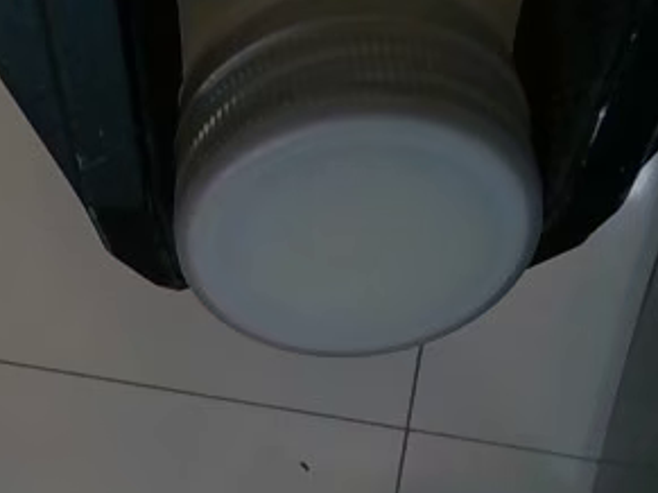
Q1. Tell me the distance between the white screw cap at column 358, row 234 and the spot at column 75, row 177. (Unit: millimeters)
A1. 25 mm

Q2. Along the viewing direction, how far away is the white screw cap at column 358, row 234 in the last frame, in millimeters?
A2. 83 mm

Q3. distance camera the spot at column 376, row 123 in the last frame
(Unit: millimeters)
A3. 77 mm

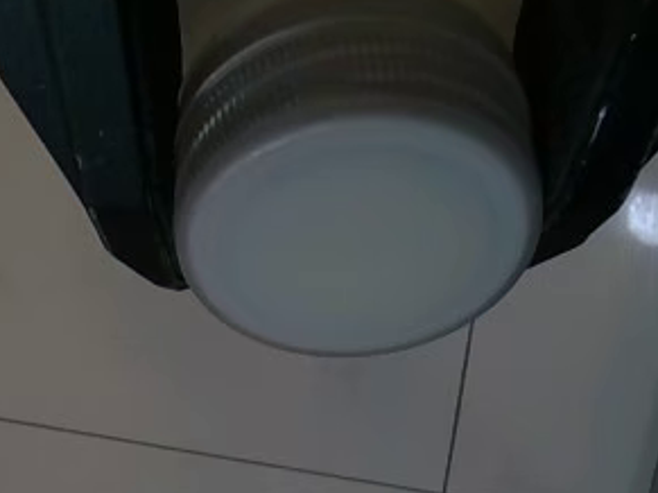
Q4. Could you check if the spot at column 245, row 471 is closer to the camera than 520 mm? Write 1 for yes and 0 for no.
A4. 0

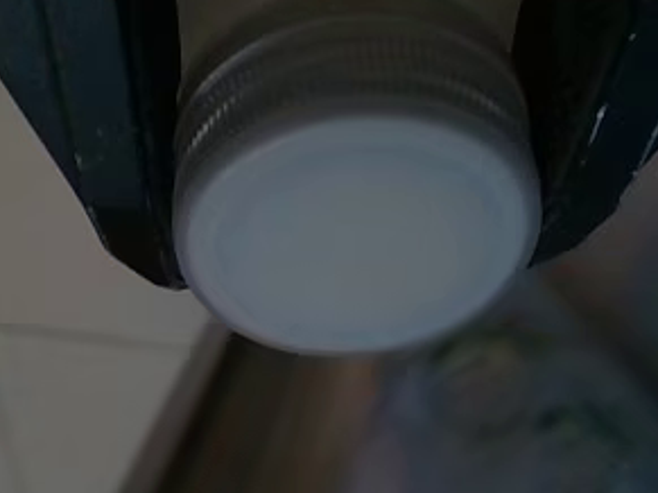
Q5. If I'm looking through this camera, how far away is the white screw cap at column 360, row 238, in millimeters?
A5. 80 mm

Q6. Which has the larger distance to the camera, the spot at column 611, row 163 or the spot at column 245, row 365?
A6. the spot at column 245, row 365

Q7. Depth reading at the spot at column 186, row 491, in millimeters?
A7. 362 mm

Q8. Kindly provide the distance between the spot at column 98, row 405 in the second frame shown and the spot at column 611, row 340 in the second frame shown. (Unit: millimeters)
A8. 555 mm

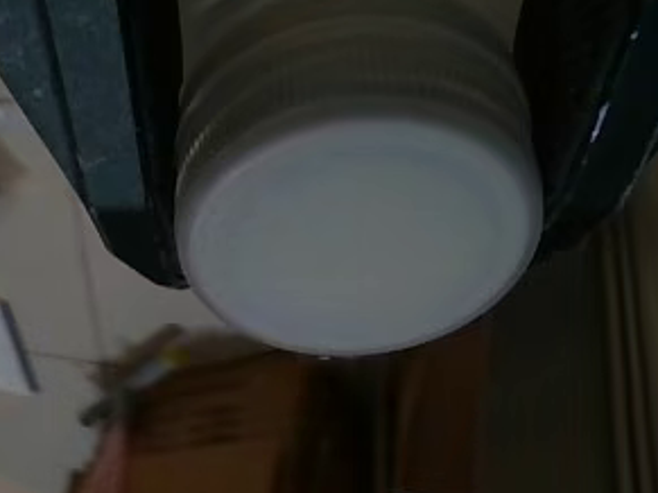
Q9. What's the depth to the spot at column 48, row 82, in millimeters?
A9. 69 mm

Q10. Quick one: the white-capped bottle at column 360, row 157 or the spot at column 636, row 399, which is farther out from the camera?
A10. the spot at column 636, row 399

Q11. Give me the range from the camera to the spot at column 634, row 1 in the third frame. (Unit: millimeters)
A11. 69 mm

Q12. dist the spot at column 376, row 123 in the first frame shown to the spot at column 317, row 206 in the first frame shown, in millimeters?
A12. 9 mm

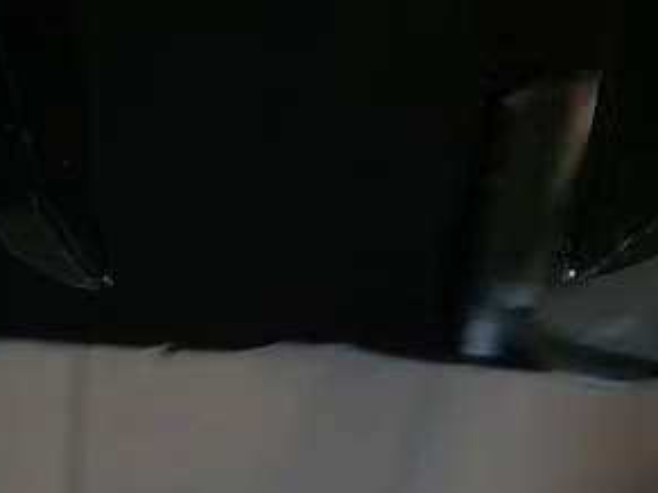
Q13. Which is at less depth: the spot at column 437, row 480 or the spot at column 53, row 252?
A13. the spot at column 53, row 252

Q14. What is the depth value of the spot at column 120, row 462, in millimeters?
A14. 671 mm

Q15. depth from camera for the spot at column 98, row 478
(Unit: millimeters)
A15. 670 mm

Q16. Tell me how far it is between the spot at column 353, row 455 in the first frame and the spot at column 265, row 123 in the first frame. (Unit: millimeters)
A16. 950 mm

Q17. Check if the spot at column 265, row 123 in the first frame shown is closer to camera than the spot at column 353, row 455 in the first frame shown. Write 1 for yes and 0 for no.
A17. 1

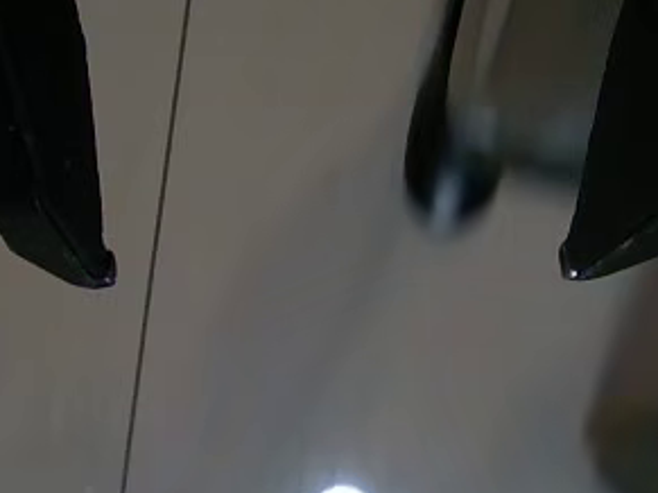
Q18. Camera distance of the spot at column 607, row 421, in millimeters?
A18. 671 mm

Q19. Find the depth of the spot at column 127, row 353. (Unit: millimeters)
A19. 689 mm

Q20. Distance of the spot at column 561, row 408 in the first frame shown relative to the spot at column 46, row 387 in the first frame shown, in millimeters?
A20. 583 mm

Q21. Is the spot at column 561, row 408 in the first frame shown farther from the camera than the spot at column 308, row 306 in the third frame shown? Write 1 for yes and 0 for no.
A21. 1

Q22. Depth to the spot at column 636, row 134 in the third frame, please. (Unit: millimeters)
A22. 78 mm

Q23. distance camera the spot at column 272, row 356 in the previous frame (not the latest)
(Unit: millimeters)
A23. 672 mm

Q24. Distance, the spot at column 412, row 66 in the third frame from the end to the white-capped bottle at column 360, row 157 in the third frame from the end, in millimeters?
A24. 9 mm

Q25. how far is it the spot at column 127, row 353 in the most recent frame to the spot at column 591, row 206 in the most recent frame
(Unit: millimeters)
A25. 613 mm

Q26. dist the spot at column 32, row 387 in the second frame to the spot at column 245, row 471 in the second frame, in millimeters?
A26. 265 mm

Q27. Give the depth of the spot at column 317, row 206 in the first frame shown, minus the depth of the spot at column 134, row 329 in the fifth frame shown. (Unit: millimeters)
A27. -594 mm

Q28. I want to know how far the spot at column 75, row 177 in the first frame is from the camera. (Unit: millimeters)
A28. 75 mm

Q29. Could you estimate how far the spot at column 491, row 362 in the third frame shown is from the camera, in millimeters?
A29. 446 mm

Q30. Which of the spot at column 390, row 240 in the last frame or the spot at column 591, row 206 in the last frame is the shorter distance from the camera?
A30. the spot at column 591, row 206 in the last frame

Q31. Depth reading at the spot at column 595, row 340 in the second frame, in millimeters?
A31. 862 mm

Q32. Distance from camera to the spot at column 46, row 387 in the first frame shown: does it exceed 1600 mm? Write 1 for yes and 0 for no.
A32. 0

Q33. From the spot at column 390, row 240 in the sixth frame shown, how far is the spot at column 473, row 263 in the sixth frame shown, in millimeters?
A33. 64 mm

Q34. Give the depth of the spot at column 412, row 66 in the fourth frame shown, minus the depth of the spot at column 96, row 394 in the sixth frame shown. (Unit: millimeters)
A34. -615 mm

